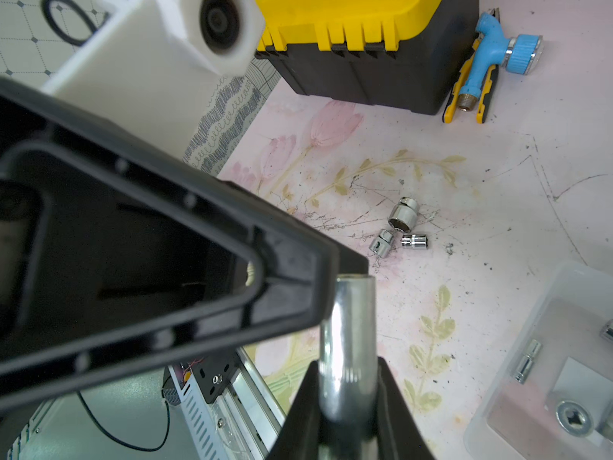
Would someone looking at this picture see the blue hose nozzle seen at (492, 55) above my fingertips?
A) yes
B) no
A

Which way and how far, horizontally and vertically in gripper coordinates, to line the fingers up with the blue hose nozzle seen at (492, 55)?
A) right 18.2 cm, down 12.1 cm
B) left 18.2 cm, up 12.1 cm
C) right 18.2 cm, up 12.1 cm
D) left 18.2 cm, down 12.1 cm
C

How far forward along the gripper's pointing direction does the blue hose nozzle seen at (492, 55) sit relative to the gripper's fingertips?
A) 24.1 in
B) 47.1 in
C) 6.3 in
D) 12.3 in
D

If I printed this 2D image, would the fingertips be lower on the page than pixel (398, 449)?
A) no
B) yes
A

